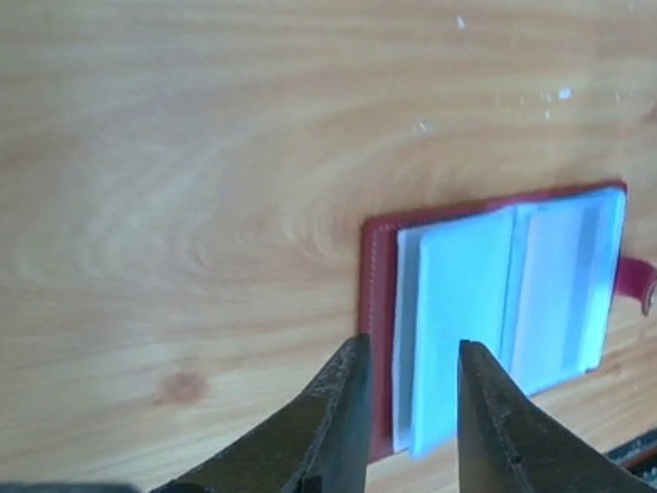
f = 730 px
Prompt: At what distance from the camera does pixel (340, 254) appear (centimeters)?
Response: Roughly 26.4cm.

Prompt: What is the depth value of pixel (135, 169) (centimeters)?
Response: 21.5cm, roughly.

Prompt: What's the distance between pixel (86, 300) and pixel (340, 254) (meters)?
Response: 0.087m or so.

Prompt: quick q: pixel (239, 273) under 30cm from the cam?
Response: Yes.

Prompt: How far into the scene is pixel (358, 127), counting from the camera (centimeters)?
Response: It's roughly 25.3cm from the lens.

